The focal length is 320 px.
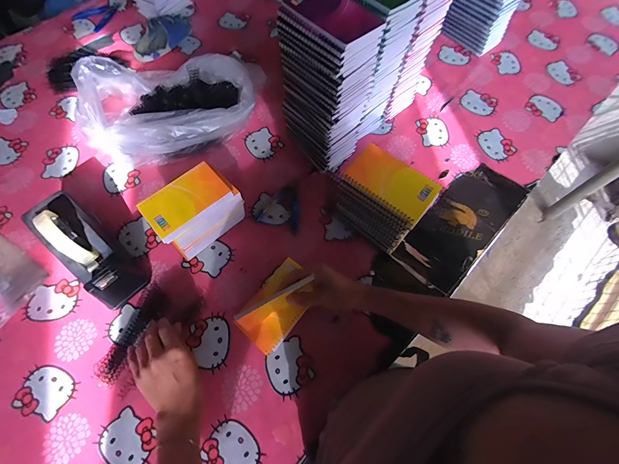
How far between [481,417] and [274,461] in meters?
0.360

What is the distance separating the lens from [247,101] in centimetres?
64.2

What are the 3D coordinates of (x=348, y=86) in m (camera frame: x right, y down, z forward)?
(0.061, -0.227, 0.491)

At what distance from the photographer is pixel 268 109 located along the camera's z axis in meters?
0.744

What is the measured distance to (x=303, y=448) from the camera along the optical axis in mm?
469

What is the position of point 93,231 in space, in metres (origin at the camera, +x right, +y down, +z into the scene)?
(-0.358, -0.001, 0.527)

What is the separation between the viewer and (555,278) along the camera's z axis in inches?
62.47

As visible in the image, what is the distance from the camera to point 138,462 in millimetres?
464

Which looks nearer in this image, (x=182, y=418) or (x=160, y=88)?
(x=182, y=418)

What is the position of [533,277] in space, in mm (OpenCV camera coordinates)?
(1125, 229, 1566)

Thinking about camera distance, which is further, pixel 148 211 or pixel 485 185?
pixel 485 185

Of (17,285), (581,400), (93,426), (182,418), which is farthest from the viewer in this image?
(17,285)

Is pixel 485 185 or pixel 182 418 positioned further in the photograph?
pixel 485 185

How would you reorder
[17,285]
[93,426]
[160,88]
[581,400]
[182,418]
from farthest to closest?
1. [160,88]
2. [17,285]
3. [93,426]
4. [182,418]
5. [581,400]

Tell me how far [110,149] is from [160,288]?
31.6 cm

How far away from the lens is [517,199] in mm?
659

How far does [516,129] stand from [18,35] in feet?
4.295

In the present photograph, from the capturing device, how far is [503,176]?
0.676m

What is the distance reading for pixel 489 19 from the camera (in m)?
0.759

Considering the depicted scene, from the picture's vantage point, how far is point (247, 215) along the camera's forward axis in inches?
24.89

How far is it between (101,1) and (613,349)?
52.89 inches

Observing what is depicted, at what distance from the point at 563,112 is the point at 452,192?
395mm

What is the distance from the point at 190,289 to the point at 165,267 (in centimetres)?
6.7
